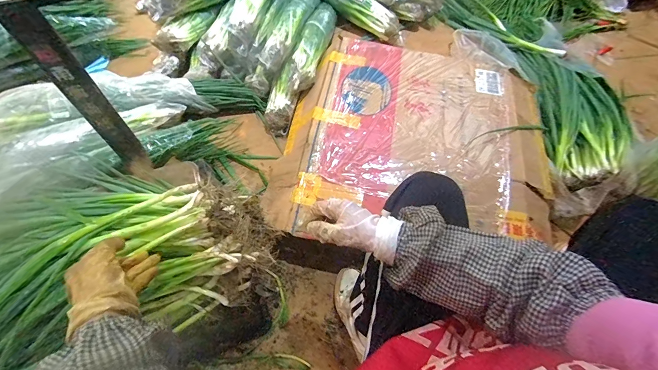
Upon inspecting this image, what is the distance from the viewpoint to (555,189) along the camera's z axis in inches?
34.84

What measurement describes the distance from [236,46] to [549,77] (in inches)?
42.15

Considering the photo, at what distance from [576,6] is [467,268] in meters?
1.712

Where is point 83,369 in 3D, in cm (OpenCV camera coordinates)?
(-20.1, 15.1, 25.9)

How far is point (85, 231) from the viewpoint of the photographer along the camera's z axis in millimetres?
457

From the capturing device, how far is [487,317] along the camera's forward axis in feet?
1.165

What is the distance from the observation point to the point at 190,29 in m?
1.134

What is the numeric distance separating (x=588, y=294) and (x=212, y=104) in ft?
3.419

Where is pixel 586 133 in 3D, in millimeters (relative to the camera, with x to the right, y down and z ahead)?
(810, -161, 993)

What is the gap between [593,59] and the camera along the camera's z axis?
1318 mm

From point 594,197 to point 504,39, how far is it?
2.367ft

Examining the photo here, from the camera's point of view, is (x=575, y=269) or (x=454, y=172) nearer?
(x=575, y=269)

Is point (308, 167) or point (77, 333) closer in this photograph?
point (77, 333)

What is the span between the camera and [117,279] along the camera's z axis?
1.062 feet

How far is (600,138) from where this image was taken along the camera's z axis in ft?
3.173

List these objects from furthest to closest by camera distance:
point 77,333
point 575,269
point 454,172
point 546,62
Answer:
point 546,62 → point 454,172 → point 575,269 → point 77,333

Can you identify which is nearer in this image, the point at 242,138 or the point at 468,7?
the point at 242,138

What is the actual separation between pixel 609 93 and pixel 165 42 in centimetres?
145.0

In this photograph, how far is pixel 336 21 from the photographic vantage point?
131.1cm

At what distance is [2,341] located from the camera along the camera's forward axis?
0.450 m

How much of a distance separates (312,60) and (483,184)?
639 millimetres

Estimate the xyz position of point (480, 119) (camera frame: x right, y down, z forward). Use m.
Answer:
(0.442, -0.190, 0.920)

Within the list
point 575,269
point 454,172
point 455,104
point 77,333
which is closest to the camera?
point 77,333
